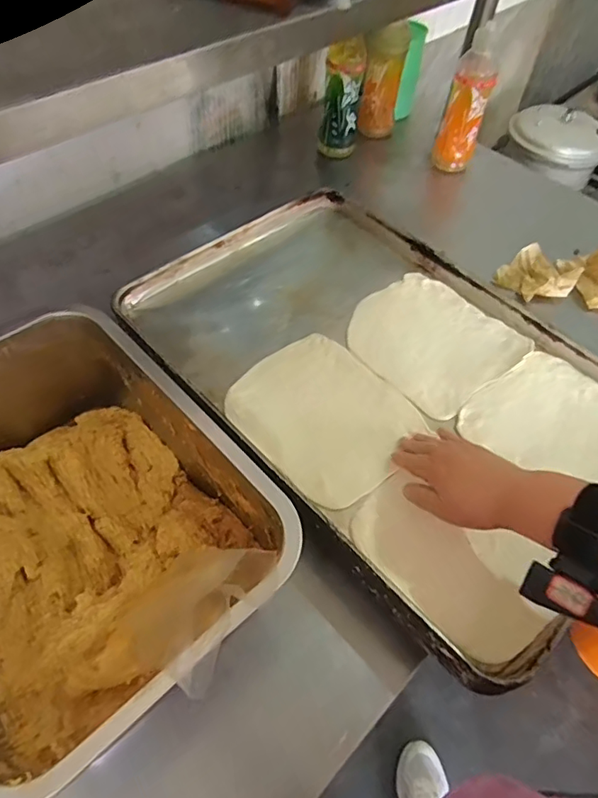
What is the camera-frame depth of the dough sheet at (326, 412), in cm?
59.2
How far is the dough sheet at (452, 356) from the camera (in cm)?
67.5
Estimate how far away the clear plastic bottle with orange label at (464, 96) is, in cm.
91.9
